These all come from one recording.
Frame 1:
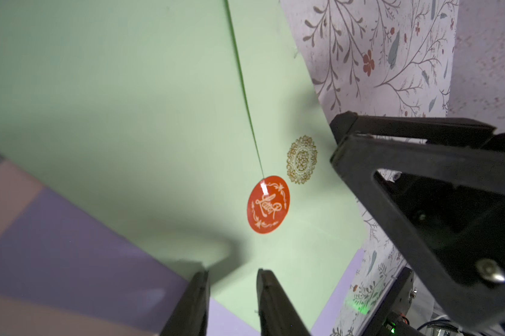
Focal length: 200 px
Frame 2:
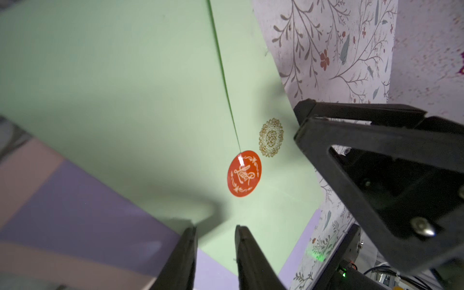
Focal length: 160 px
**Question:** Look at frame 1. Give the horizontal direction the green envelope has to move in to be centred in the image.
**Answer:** right

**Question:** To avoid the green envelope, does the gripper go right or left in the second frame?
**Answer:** right

